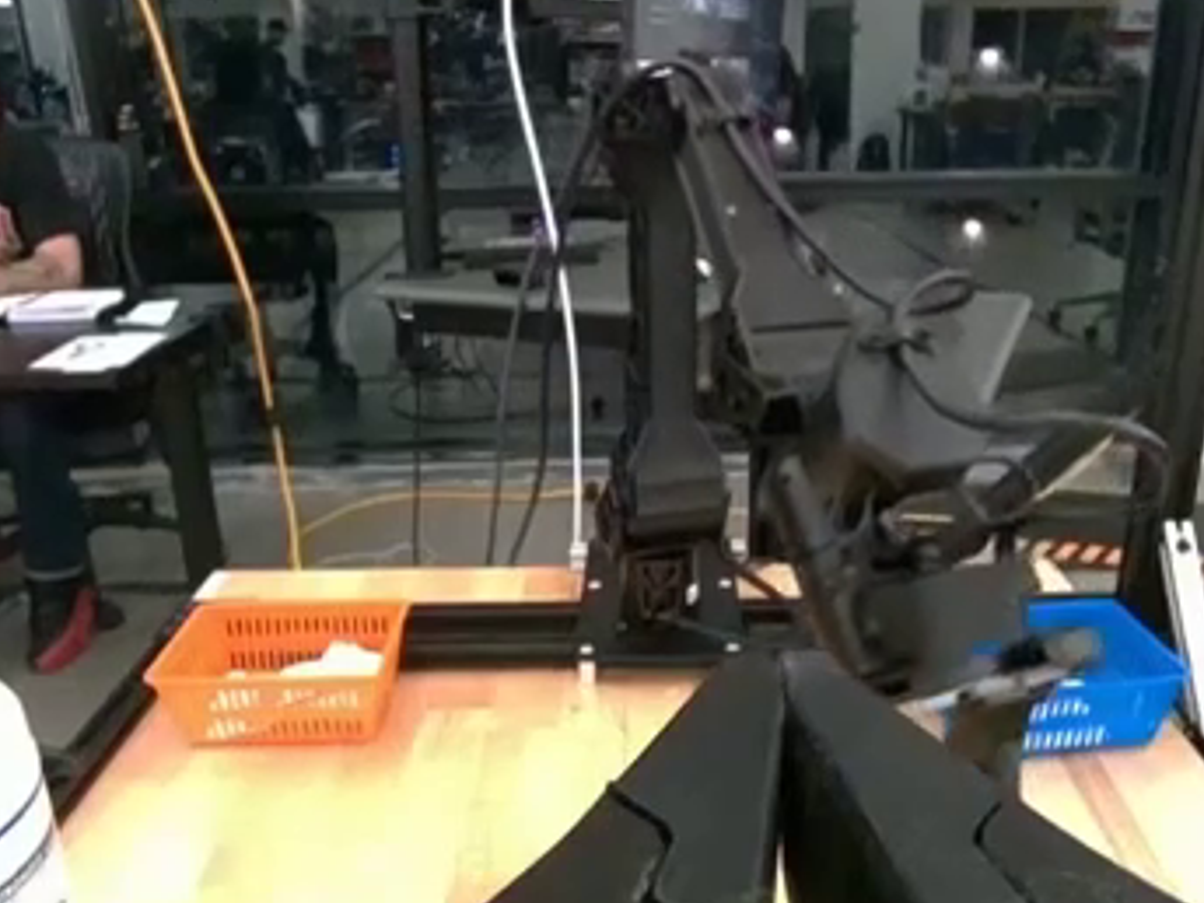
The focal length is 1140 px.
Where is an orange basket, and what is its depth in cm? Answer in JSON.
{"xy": [218, 680], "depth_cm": 74.1}
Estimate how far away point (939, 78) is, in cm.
326.0
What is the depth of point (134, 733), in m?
0.76
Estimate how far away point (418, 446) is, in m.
3.40
